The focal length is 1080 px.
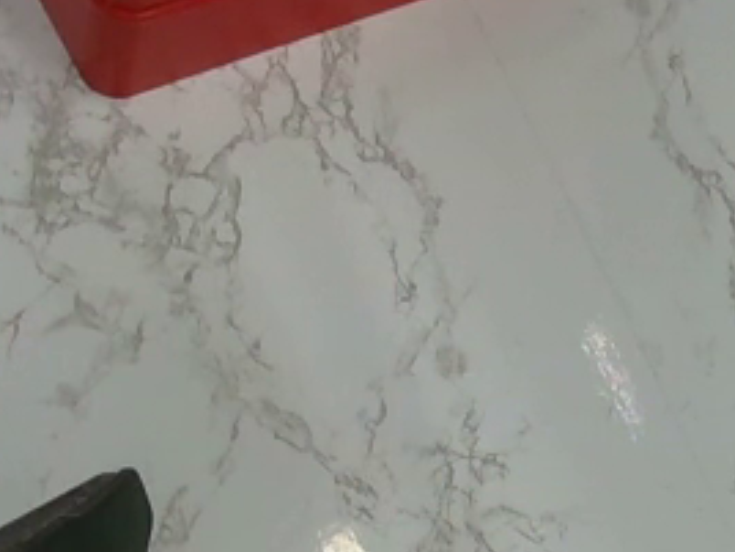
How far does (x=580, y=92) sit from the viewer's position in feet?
1.485

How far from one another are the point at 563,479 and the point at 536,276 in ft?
0.262

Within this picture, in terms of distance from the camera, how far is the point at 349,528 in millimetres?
366

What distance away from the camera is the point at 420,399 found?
0.389 metres

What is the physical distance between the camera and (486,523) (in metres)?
0.380

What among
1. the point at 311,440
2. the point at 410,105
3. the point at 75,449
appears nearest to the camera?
the point at 75,449

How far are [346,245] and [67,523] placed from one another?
28.2 cm

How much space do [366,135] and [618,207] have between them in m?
0.109

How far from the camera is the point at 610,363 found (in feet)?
1.364

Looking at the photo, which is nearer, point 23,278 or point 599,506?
point 23,278

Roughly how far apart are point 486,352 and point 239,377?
0.093m

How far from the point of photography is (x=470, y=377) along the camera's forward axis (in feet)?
1.302

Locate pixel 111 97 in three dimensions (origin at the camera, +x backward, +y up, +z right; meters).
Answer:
(-0.390, 0.062, -0.089)

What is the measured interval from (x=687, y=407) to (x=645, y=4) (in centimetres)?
18.3

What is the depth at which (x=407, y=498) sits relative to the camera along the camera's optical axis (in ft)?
1.230

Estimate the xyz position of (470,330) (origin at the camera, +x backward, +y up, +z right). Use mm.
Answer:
(-403, -21, 39)

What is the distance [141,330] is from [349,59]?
5.34 inches

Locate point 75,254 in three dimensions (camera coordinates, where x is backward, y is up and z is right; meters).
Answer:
(-0.370, 0.007, -0.097)

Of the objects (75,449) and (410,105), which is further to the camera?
(410,105)

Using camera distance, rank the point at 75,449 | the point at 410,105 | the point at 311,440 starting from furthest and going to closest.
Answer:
the point at 410,105 > the point at 311,440 > the point at 75,449

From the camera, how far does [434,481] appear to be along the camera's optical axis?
0.380 m

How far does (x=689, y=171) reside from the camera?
45.7cm

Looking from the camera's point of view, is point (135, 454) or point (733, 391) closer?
point (135, 454)
